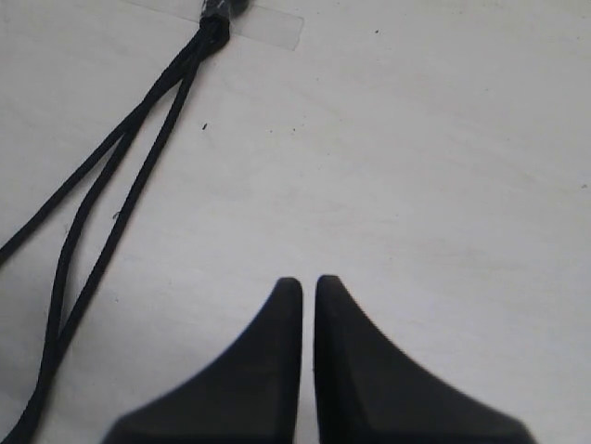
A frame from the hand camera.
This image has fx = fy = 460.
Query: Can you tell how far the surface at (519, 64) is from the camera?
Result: Roughly 34.0 cm from the viewpoint.
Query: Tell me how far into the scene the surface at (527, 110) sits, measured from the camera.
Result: 32.8 cm, roughly.
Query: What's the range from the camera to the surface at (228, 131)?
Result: Around 31.6 cm.
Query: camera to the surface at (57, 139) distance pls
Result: Somewhere near 31.0 cm.
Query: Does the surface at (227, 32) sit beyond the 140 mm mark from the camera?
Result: yes
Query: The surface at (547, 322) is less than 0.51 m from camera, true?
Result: yes
